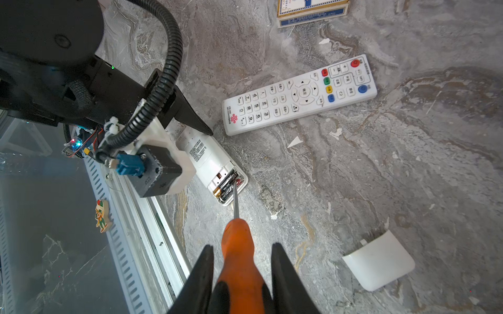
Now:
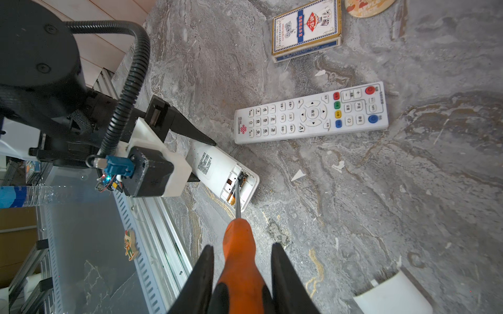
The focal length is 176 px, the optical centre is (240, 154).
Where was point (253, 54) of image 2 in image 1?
[256, 18]
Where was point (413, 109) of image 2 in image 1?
[410, 80]
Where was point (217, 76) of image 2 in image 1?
[214, 38]
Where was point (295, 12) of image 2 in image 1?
out of view
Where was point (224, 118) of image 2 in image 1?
[220, 83]
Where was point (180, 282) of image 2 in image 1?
[161, 254]
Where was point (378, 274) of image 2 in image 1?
[367, 235]
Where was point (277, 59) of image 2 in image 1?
[281, 23]
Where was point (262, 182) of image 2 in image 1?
[257, 149]
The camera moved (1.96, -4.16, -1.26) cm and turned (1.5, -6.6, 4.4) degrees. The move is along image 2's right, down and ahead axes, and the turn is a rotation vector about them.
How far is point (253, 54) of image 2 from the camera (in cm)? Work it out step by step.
Same point in image 1: (256, 18)
Lens distortion: small, but non-square pixels can throw off triangulation
Estimated depth ≈ 29.1 cm
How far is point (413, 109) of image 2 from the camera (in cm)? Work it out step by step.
Same point in image 1: (410, 80)
Lens distortion: small
Without the rotation = (410, 80) rotated by (-1.5, 6.6, -4.4) degrees = (444, 61)
Parallax in y = 61 - 109 = -48 px
Pixels from centre = 61 - 154 = -93 px
Depth = (focal length × move down - pixels from centre × move ahead) / parallax = (176 × (-4.16) - (-93) × (-1.26)) / (-48) = (-732.16 - 117.18) / (-48) = -849.34 / (-48) = 17.7 cm
